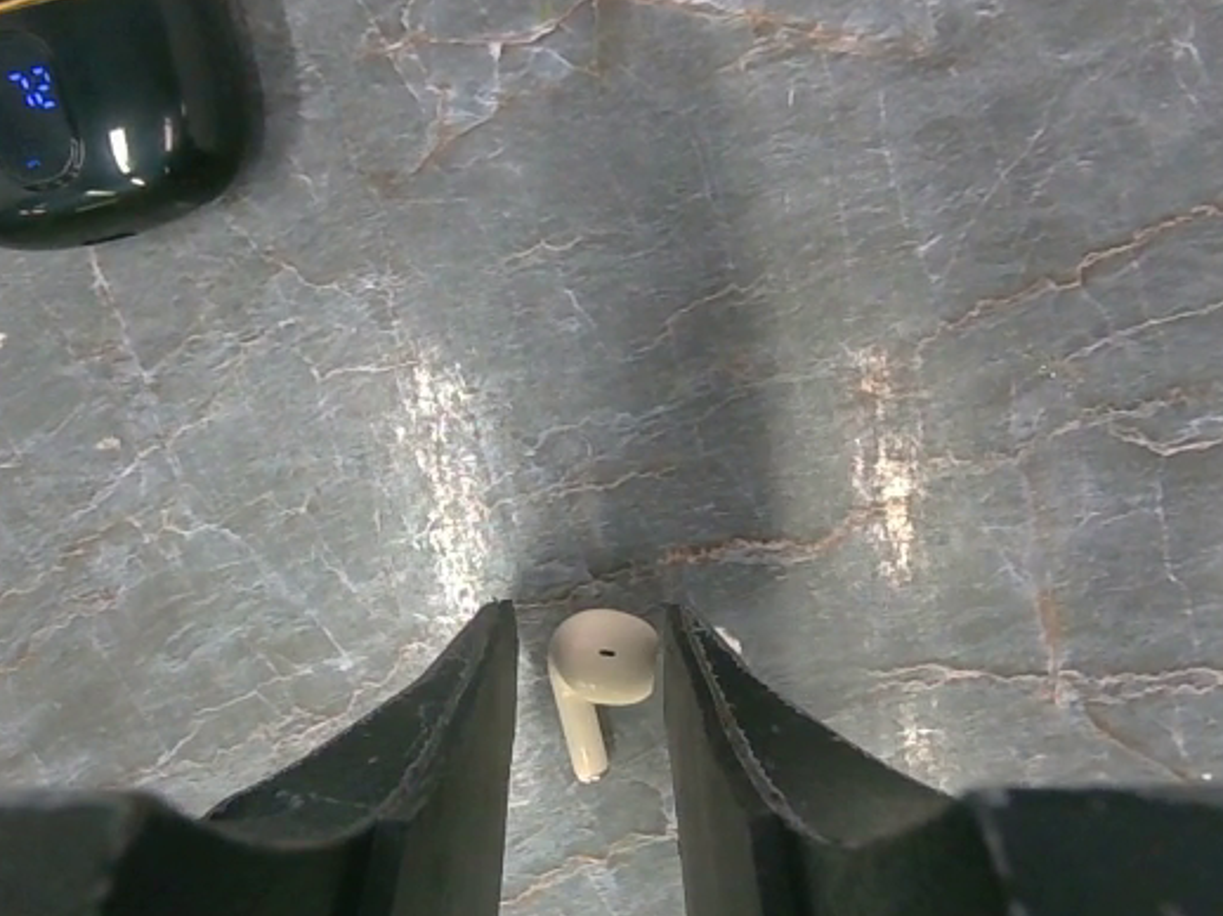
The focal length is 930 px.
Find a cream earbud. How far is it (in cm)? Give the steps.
Location: (603, 650)
Endpoints: (556, 695), (648, 695)
Size in pixels = 648 − 556 = 92 px
True size ≈ 1.5 cm
Distance from the camera = focal length × true size / size in pixels = 930 × 1.5 / 92 = 15.2 cm
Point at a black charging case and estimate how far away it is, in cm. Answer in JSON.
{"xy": [64, 72], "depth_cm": 12.7}
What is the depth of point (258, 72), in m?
0.146
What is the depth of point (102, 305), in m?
0.157
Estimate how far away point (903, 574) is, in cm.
15.0
